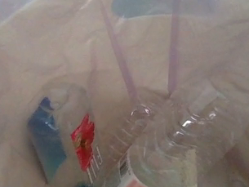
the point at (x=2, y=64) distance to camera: 25.8 centimeters
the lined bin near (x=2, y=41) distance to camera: 25.4 centimeters
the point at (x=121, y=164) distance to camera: 33.2 centimeters
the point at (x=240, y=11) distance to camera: 23.6 centimeters
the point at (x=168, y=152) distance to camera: 31.2 centimeters
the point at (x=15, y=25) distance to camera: 25.7 centimeters
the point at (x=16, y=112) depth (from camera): 28.6 centimeters
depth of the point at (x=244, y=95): 30.1 centimeters
